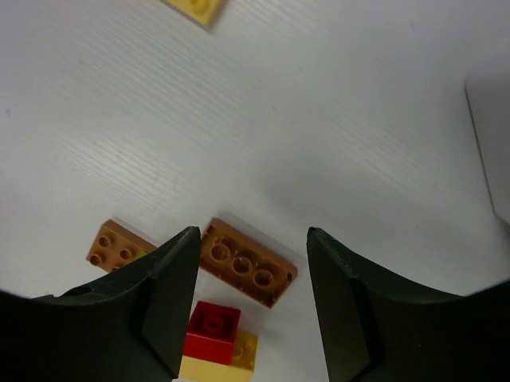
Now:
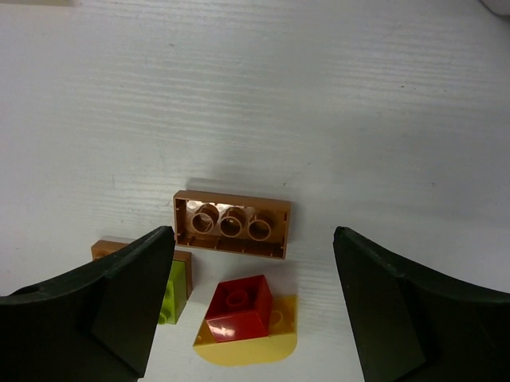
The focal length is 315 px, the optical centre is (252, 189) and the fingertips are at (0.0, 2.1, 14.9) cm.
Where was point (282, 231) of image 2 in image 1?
[280, 287]
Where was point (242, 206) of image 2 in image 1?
[258, 254]
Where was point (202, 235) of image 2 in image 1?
[211, 261]
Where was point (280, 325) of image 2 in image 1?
[239, 358]
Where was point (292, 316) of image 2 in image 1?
[252, 355]
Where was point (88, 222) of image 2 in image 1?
[108, 200]
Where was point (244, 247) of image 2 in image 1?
[242, 286]
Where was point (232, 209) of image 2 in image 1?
[248, 251]
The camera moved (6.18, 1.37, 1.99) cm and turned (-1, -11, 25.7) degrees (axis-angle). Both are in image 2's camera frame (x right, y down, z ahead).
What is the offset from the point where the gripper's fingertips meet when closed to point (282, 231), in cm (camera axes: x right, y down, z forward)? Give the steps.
Match in image 1: (280, 287)
Lens distortion: small
With the camera's turn undone = (280, 287) rotated by (1, 11, -25.7) degrees = (382, 249)
Parallax in x = 382 - 282 = 100 px
Pixels from centre = 382 - 252 = 130 px
Depth = (focal length × move right - pixels from centre × move ahead) / parallax = (315 × 6.18 - 130 × 1.99) / 100 = (1946.7 - 258.7) / 100 = 1688 / 100 = 16.9 cm
Right of the camera = (x - centre x) × depth / focal length = (282 - 252) × 16.9 / 315 = 1.6 cm
Down from the camera = (y - centre y) × depth / focal length = (231 - 189) × 16.9 / 315 = 2.3 cm
From the fingertips = (right, down, depth) - fingertips = (1.6, 2.3, 16.9) - (0.0, 2.1, 14.9) = (1.6, 0.2, 2.0) cm
Between the fingers? maybe
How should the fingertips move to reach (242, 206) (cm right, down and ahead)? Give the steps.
Match in image 1: (258, 254)
Lens distortion: small
With the camera's turn undone = (258, 254) rotated by (1, 11, -25.7) degrees = (345, 227)
Parallax in x = 345 - 242 = 103 px
Pixels from centre = 345 - 252 = 93 px
Depth = (focal length × move right - pixels from centre × move ahead) / parallax = (315 × 6.18 - 93 × 1.99) / 103 = (1946.7 - 185.07) / 103 = 1761.63 / 103 = 17.1 cm
Right of the camera = (x - centre x) × depth / focal length = (242 - 252) × 17.1 / 315 = -0.5 cm
Down from the camera = (y - centre y) × depth / focal length = (206 - 189) × 17.1 / 315 = 0.9 cm
From the fingertips = (right, down, depth) - fingertips = (-0.5, 0.9, 17.1) - (0.0, 2.1, 14.9) = (-0.5, -1.2, 2.2) cm
Between the fingers? no
